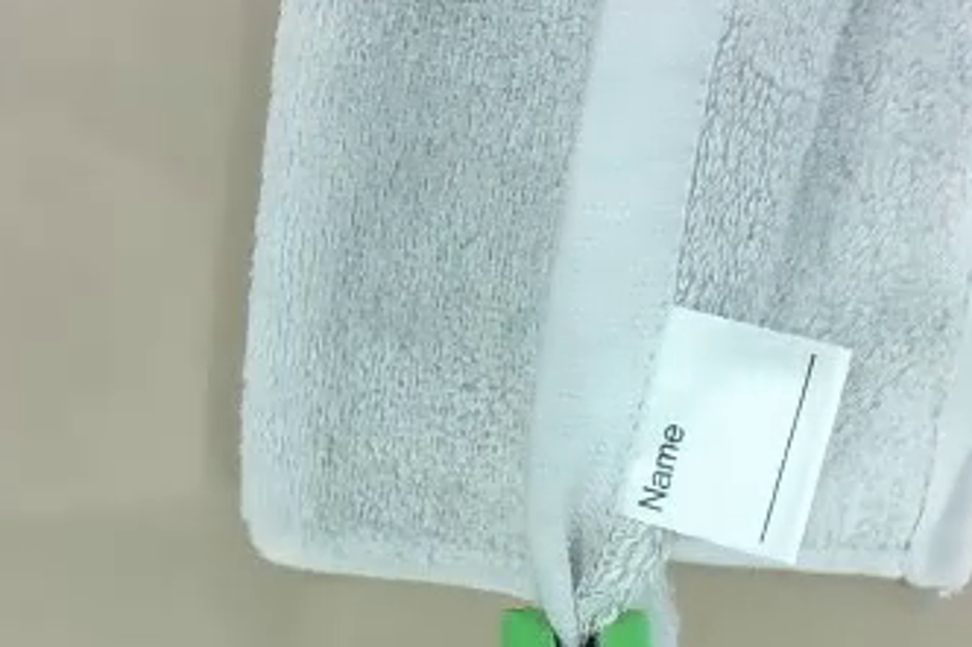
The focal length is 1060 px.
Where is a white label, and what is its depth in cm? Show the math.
Position in the image: (736, 443)
Edge pixels: (705, 541), (761, 329)
Span in pixels = sqrt((761 - 705)**2 + (541 - 329)**2) = 219 px
True span ~ 4.9 cm
Distance from the camera = focal length * true span / span in pixels = 1060 * 4.9 / 219 = 23.7 cm
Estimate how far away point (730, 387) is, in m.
0.226
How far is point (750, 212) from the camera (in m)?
0.216
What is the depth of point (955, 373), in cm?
23.2
